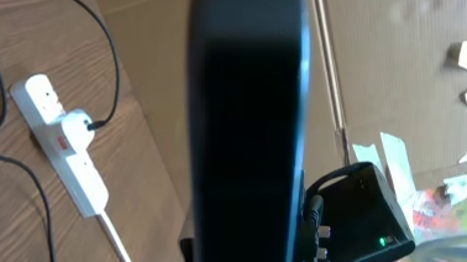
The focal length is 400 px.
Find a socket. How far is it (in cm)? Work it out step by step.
Position in the image: (59, 127)
Edges: (32, 76), (106, 202)
Apparent size = √((106 - 32)² + (202 - 76)²) = 146 px
Physical size ≈ 20.0 cm
Depth = focal length · physical size / apparent size = 400 · 20.0 / 146 = 54.8 cm
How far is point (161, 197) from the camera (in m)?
0.92
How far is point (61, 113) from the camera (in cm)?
54.4
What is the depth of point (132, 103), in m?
0.88
